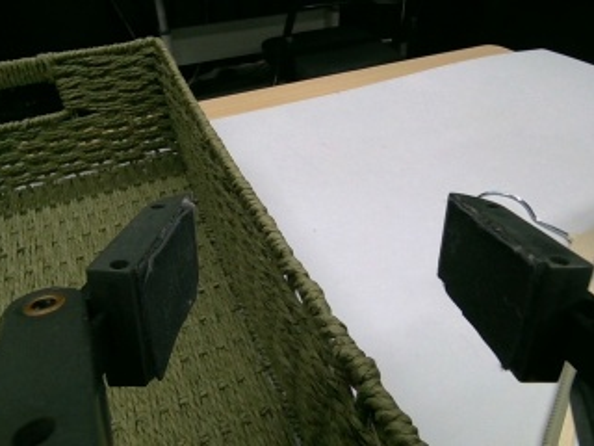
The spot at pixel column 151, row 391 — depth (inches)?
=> 9.0 inches
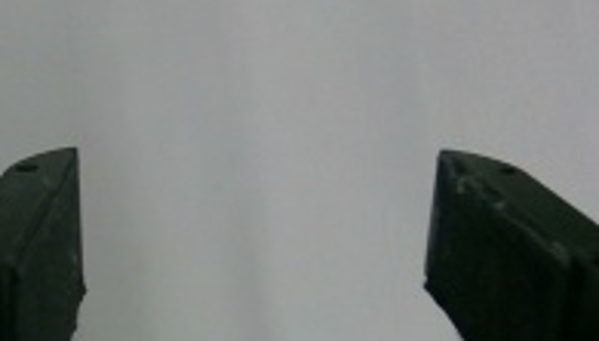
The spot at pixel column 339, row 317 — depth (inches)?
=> 9.5 inches
